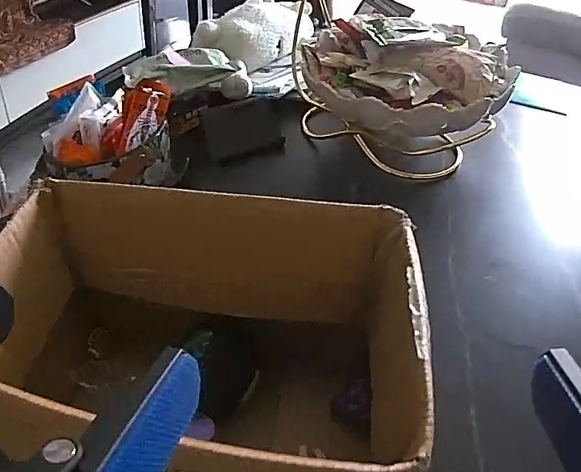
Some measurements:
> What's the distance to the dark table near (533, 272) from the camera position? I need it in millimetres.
~415 mm
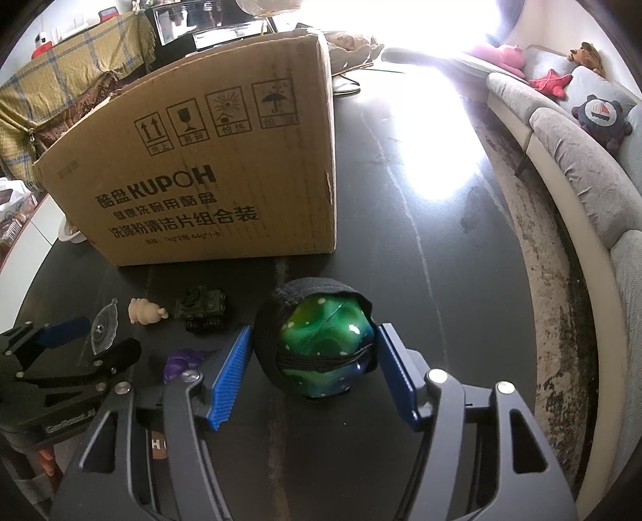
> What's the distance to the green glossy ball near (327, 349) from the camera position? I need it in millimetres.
~98 mm
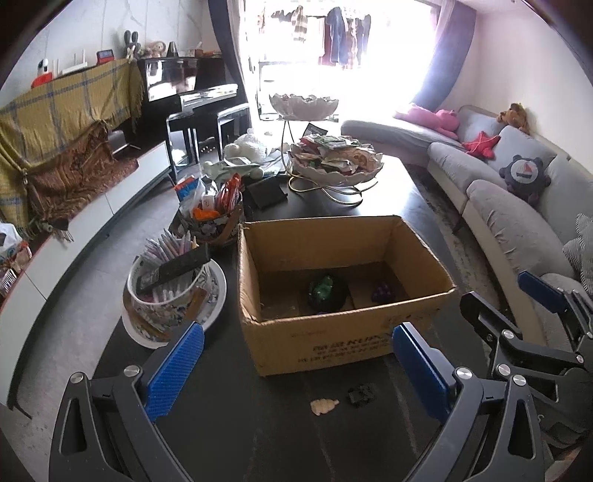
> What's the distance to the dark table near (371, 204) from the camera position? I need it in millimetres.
~624 mm
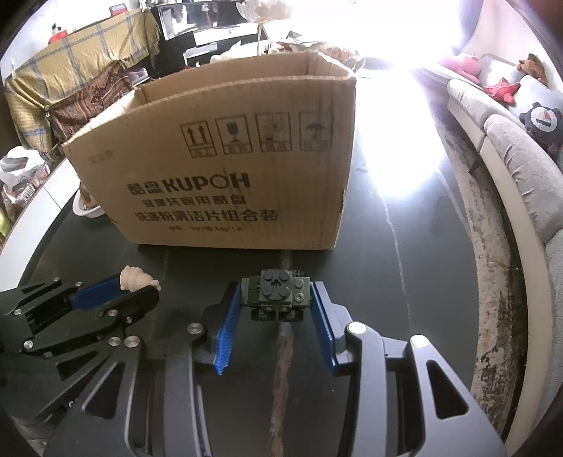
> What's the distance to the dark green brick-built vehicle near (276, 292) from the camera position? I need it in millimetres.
~105 mm
